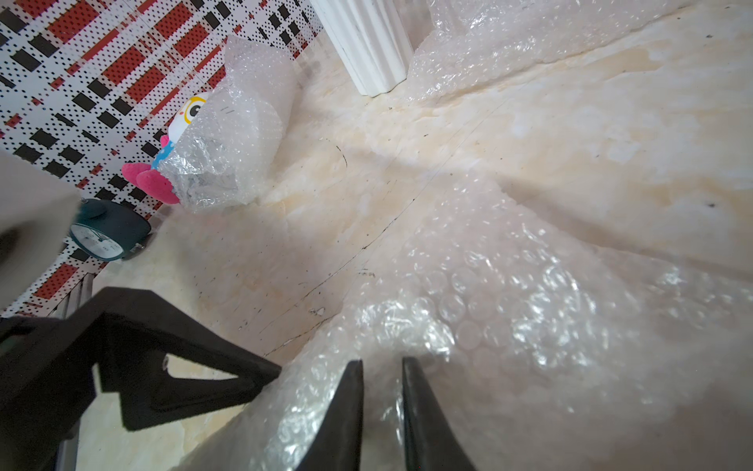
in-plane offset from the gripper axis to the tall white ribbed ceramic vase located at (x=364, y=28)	left: 1.8 cm, then up: 14.1 cm
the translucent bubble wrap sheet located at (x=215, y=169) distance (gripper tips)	29.4 cm
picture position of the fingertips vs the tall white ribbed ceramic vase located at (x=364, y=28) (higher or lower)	lower
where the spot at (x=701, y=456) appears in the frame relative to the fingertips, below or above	below
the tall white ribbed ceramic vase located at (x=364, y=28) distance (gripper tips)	30.0 cm
